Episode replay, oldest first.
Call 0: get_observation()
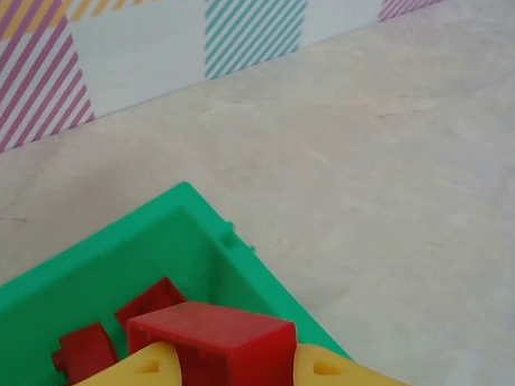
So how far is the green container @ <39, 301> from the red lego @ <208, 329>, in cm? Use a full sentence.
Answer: The Euclidean distance from the green container @ <39, 301> to the red lego @ <208, 329> measures 10.9 cm.
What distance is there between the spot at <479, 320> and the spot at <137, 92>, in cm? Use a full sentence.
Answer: Measured point to point, the spot at <479, 320> and the spot at <137, 92> are 26.2 cm apart.
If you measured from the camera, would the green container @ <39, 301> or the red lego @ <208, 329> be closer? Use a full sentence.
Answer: Out of the green container @ <39, 301> and the red lego @ <208, 329>, closest to the camera is the red lego.
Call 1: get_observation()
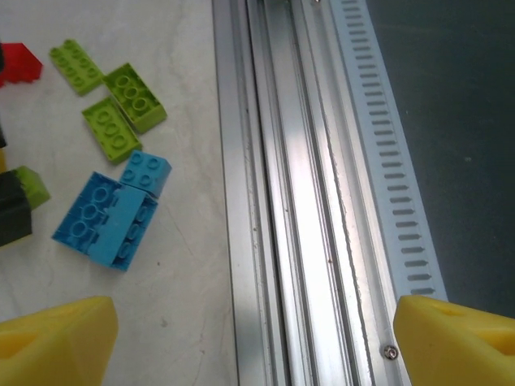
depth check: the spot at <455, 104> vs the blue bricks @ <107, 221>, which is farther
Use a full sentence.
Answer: When the spot at <455, 104> and the blue bricks @ <107, 221> are compared by camera distance, the farther is the spot at <455, 104>.
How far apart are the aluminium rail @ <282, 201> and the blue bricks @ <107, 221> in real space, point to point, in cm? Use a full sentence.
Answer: The straight-line distance between the aluminium rail @ <282, 201> and the blue bricks @ <107, 221> is 14.4 cm.
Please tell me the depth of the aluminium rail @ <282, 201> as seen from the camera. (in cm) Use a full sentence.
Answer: Measured from the camera, the aluminium rail @ <282, 201> is 28.3 cm away.
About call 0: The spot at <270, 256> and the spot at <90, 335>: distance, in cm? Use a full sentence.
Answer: Going straight from the spot at <270, 256> to the spot at <90, 335> covers 11.2 cm.
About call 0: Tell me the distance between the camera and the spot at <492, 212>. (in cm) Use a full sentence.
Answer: The estimated depth of the spot at <492, 212> from the camera is 29.9 cm.
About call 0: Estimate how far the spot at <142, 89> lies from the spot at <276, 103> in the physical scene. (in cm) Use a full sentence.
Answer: In the real scene, the spot at <276, 103> and the spot at <142, 89> are separated by 9.8 cm, point to point.
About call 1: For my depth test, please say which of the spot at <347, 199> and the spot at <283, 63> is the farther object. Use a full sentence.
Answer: Depth comparison of the spot at <347, 199> and the spot at <283, 63>: the farther is the spot at <283, 63>.
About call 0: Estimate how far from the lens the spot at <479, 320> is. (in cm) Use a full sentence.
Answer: The range from the camera to the spot at <479, 320> is 25.5 cm.
